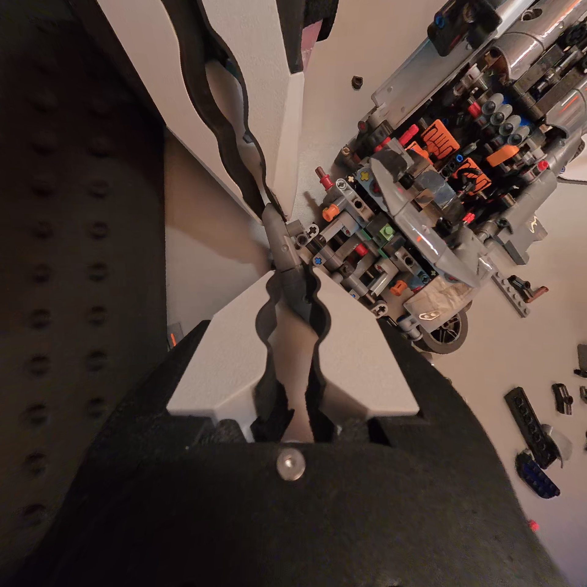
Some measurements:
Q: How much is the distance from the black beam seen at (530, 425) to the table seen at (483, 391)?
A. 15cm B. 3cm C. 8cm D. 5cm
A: D
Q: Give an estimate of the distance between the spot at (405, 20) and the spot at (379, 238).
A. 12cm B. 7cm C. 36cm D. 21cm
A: D
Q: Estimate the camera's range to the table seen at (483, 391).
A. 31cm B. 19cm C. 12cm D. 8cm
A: B
